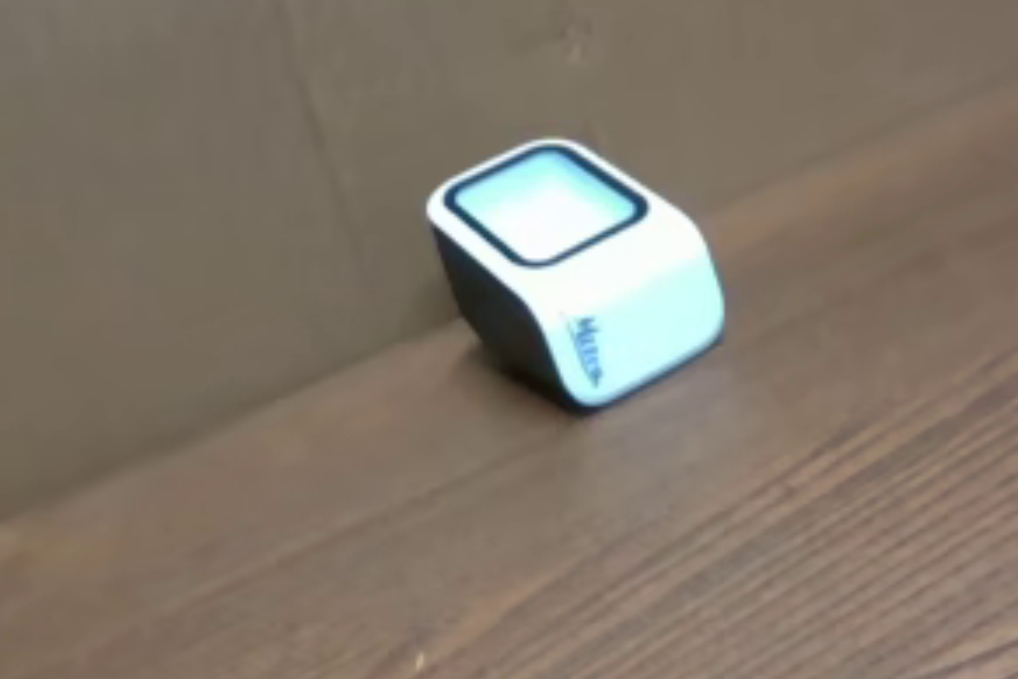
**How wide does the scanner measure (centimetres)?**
Roughly 10.9 cm.

